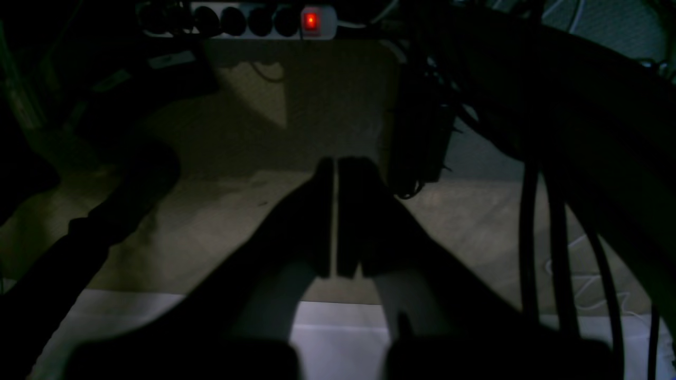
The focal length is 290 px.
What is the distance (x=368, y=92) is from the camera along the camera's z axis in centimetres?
60.9

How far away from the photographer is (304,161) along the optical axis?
2.363ft

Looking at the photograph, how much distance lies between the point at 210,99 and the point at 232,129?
78 mm

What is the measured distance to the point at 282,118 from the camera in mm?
653

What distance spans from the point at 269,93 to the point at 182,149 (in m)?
0.280

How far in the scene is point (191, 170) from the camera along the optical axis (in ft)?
2.467

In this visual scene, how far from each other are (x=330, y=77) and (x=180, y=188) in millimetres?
518

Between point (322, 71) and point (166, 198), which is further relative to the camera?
point (166, 198)

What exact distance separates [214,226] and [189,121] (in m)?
0.339

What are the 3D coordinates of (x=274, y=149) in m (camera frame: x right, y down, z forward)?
(-0.170, -0.106, 0.703)

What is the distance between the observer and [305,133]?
2.212 ft

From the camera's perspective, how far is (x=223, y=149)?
0.710 metres

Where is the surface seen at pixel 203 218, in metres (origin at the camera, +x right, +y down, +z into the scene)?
(-0.421, 0.077, 0.857)

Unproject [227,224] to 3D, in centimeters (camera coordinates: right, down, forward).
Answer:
(-35.1, 9.4, 86.5)

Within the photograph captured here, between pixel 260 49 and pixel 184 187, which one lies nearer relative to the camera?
pixel 260 49

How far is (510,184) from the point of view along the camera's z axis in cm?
74.1

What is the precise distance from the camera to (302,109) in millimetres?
639

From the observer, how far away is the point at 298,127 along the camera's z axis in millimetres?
666

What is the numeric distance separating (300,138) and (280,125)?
0.054 m

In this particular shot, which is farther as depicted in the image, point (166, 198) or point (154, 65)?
point (166, 198)

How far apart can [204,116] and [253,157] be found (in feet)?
0.467
